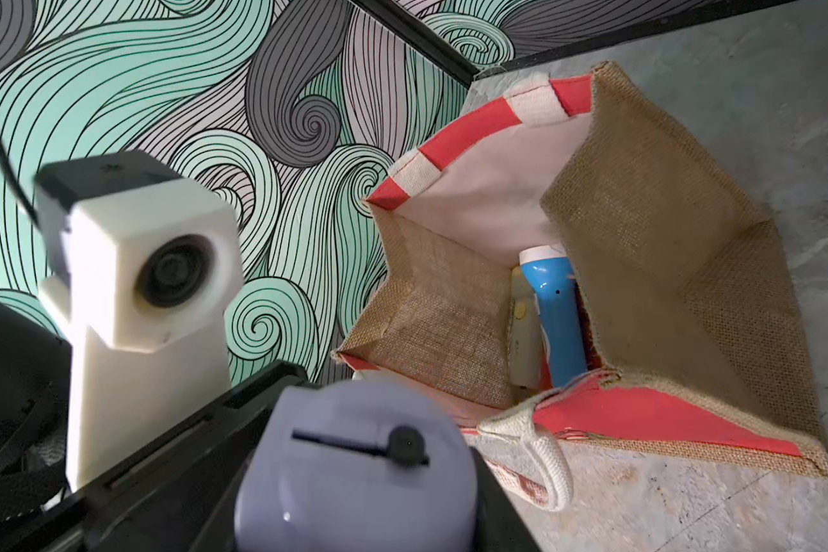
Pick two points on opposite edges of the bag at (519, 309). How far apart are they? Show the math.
Physical size: about 35.7 cm
Edge pixels: (340, 347), (783, 255)
Size in the image = sqrt((783 - 340)^2 + (347 - 255)^2) = 452 px
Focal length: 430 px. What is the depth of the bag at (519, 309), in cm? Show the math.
Distance = focal length * physical size / size in the image = 430 * 35.7 / 452 = 34.0 cm
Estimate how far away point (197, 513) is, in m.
0.116
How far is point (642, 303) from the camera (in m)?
0.252
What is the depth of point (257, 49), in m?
0.655
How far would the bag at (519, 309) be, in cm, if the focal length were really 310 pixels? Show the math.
Distance = focal length * physical size / size in the image = 310 * 35.7 / 452 = 24.5 cm
